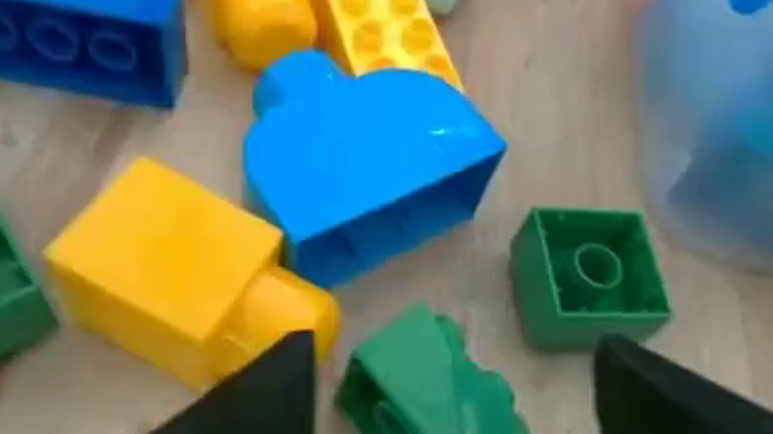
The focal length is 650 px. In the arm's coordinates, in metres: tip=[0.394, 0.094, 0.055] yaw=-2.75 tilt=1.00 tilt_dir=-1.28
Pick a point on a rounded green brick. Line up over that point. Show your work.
Rounded green brick: pixel (445, 426)
Going straight down, the gripper lands at: (435, 408)
Error right in the image: about 0.002 m
Error up in the image: about -0.004 m
Image right, in the arm's axes = (cos(yaw), sin(yaw)) = (cos(-2.75), sin(-2.75)) = (-0.924, -0.382)
Image up, in the arm's axes = (-sin(yaw), cos(yaw)) = (0.382, -0.924)
Move = error right * image right + error up * image up = 0.002 * (-0.924, -0.382) + (-0.004) * (0.382, -0.924) = (-0.003, 0.003) m
Goal = tip + move = (0.394, 0.094) + (-0.003, 0.003) = (0.391, 0.097) m
Distance to move = sqrt((-0.003)^2 + 0.003^2) = 0.004 m
Lined up before moving (within 0.02 m)? 0.004 < 0.02, so yes
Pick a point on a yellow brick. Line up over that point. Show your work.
Yellow brick: pixel (172, 275)
Going straight down, the gripper lands at: (435, 408)
Error right in the image: about -0.054 m
Error up in the image: about 0.023 m
Image right, in the arm's axes = (cos(yaw), sin(yaw)) = (cos(-2.75), sin(-2.75)) = (-0.924, -0.382)
Image up, in the arm's axes = (-sin(yaw), cos(yaw)) = (0.382, -0.924)
Move = error right * image right + error up * image up = -0.054 * (-0.924, -0.382) + 0.023 * (0.382, -0.924) = (0.059, -0.001) m
Goal = tip + move = (0.394, 0.094) + (0.059, -0.001) = (0.453, 0.093) m
Distance to move = sqrt(0.059^2 + (-0.001)^2) = 0.059 m
Lined up before moving (within 0.02 m)? 0.059 >= 0.02, so no
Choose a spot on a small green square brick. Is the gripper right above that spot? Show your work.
Small green square brick: pixel (592, 269)
Going straight down, the gripper lands at: (435, 408)
Error right in the image: about 0.045 m
Error up in the image: about 0.045 m
Image right, in the arm's axes = (cos(yaw), sin(yaw)) = (cos(-2.75), sin(-2.75)) = (-0.924, -0.382)
Image up, in the arm's axes = (-sin(yaw), cos(yaw)) = (0.382, -0.924)
Move = error right * image right + error up * image up = 0.045 * (-0.924, -0.382) + 0.045 * (0.382, -0.924) = (-0.024, -0.059) m
Goal = tip + move = (0.394, 0.094) + (-0.024, -0.059) = (0.370, 0.035) m
Distance to move = sqrt((-0.024)^2 + (-0.059)^2) = 0.064 m
Lined up (within 0.02 m)? 0.064 >= 0.02, so no
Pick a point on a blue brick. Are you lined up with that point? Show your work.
Blue brick: pixel (364, 154)
Going straight down, the gripper lands at: (435, 408)
Error right in the image: about -0.017 m
Error up in the image: about 0.059 m
Image right, in the arm's axes = (cos(yaw), sin(yaw)) = (cos(-2.75), sin(-2.75)) = (-0.924, -0.382)
Image up, in the arm's axes = (-sin(yaw), cos(yaw)) = (0.382, -0.924)
Move = error right * image right + error up * image up = -0.017 * (-0.924, -0.382) + 0.059 * (0.382, -0.924) = (0.038, -0.048) m
Goal = tip + move = (0.394, 0.094) + (0.038, -0.048) = (0.432, 0.046) m
Distance to move = sqrt(0.038^2 + (-0.048)^2) = 0.061 m
Lined up (within 0.02 m)? 0.061 >= 0.02, so no
